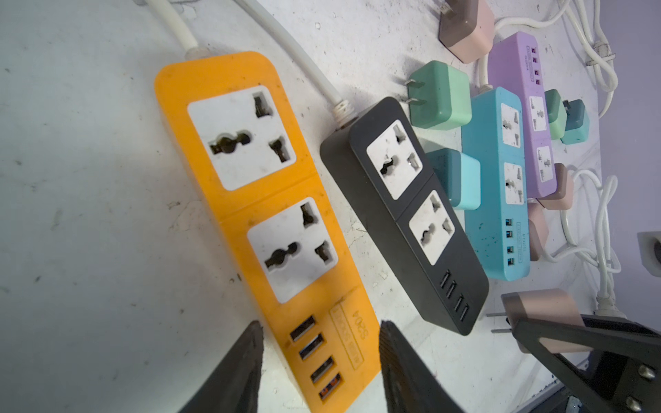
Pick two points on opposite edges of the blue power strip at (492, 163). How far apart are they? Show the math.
True size ≈ 15.2 cm
Endpoints: (489, 91), (499, 279)
Size in pixels = √((499 - 489)² + (279 - 91)²) = 188 px
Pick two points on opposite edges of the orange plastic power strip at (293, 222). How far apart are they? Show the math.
True size ≈ 4.8 cm
Endpoints: (229, 250), (331, 206)
Size in pixels = √((331 - 229)² + (250 - 206)²) = 111 px
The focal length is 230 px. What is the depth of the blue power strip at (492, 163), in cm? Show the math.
Distance from the camera = focal length · true size / size in pixels = 230 · 15.2 / 188 = 18.6 cm
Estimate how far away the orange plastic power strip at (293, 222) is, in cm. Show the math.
Distance from the camera = focal length · true size / size in pixels = 230 · 4.8 / 111 = 9.9 cm
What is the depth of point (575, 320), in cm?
17.6
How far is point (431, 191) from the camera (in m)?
0.151
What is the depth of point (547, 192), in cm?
24.2
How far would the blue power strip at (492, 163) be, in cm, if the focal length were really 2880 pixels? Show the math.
Distance from the camera = focal length · true size / size in pixels = 2880 · 15.2 / 188 = 232.9 cm
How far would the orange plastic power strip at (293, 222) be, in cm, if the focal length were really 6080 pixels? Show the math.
Distance from the camera = focal length · true size / size in pixels = 6080 · 4.8 / 111 = 262.9 cm
